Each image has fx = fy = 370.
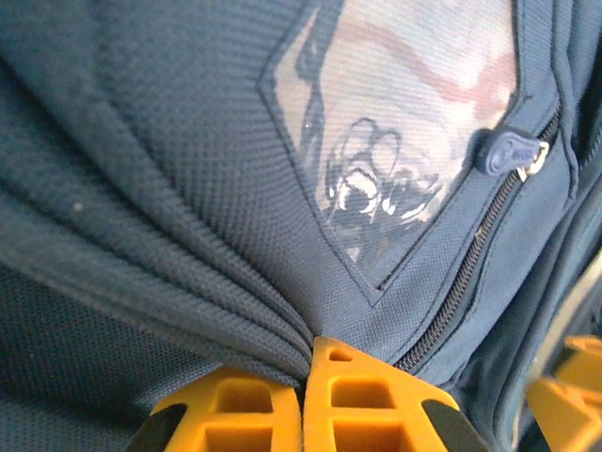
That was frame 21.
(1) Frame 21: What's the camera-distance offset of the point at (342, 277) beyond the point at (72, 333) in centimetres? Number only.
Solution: 3.4
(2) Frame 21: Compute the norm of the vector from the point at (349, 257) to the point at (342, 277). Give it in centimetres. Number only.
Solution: 0.6
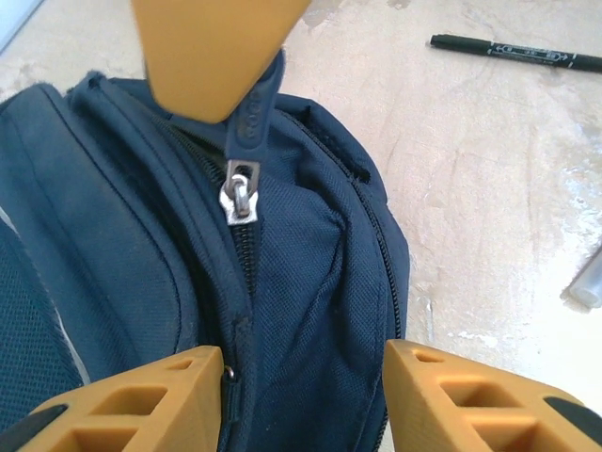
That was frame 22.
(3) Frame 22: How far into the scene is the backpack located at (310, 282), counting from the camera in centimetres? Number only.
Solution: 12.6
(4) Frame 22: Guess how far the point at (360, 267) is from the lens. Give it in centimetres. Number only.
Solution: 12.8
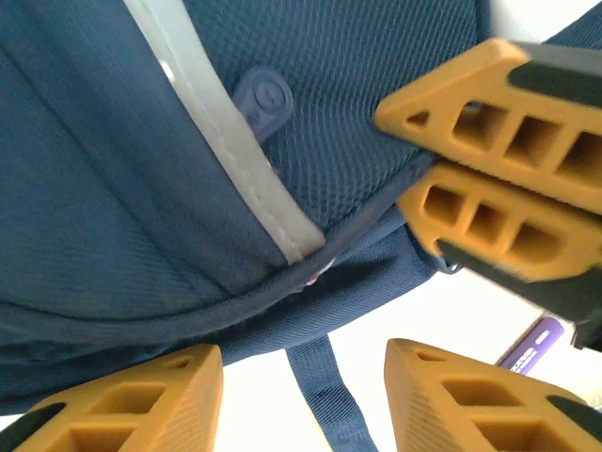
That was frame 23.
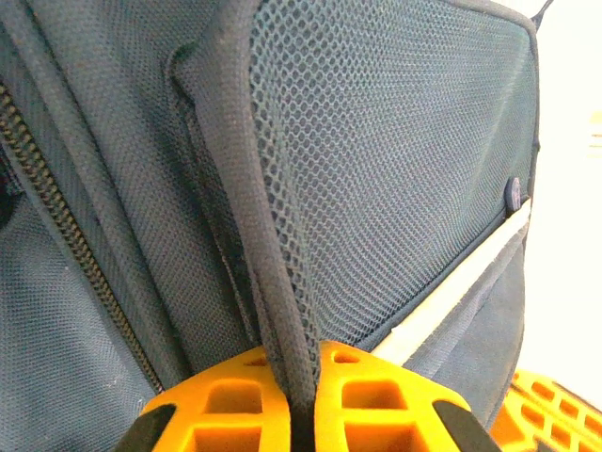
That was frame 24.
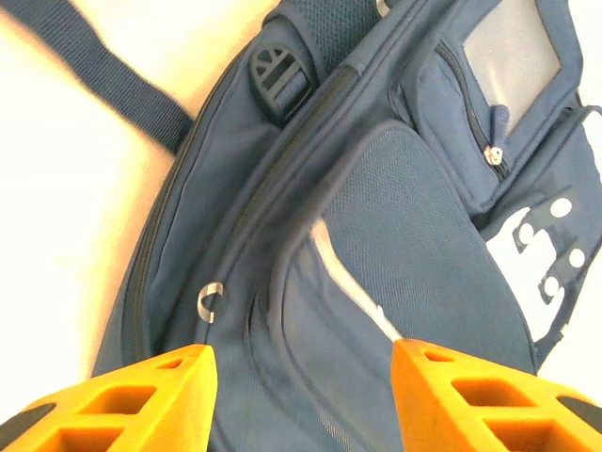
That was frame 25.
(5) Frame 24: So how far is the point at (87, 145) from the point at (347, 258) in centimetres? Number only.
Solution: 6.7
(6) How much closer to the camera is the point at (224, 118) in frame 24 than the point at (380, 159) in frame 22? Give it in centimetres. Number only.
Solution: 20.8
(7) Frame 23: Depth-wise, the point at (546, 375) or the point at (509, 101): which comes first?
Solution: point at (509, 101)
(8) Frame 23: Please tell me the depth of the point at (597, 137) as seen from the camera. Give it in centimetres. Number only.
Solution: 6.7
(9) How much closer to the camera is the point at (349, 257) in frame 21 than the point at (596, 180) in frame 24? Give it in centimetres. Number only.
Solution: 57.5
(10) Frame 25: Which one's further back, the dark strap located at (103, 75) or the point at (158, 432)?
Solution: dark strap located at (103, 75)
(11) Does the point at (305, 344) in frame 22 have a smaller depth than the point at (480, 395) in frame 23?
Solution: No.
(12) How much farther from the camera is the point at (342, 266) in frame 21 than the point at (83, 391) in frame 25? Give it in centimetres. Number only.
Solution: 4.1
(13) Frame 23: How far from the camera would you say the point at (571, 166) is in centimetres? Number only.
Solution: 6.9
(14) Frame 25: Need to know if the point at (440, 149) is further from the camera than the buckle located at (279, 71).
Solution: Yes.
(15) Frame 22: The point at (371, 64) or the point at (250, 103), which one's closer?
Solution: point at (250, 103)
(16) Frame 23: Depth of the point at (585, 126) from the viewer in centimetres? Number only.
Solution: 6.4
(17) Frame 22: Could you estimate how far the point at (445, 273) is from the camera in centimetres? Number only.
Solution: 22.2
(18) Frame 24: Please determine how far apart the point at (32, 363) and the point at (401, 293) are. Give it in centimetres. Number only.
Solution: 13.5
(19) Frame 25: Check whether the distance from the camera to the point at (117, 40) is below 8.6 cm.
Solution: No.
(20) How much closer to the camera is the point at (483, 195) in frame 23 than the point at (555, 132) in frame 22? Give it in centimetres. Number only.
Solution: 17.4
